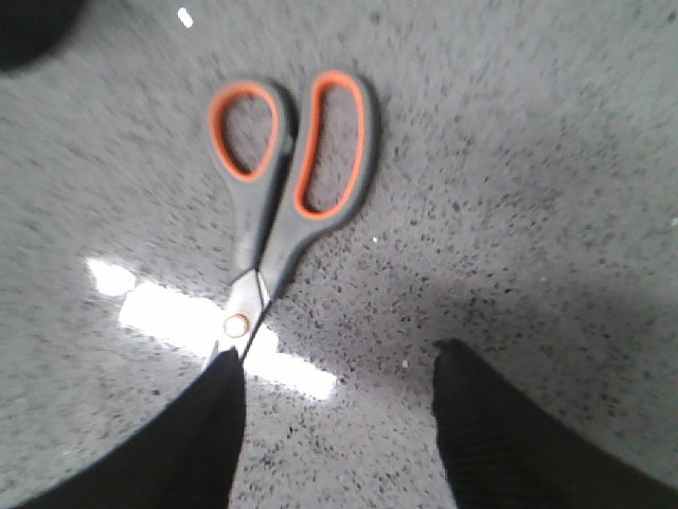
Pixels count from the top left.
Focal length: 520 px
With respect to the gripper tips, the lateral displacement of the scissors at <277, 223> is 2.8 centimeters to the left.
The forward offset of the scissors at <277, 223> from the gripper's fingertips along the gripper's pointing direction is 11.5 centimeters.
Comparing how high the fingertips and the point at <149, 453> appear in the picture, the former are higher.
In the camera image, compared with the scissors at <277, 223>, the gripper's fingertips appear lower.
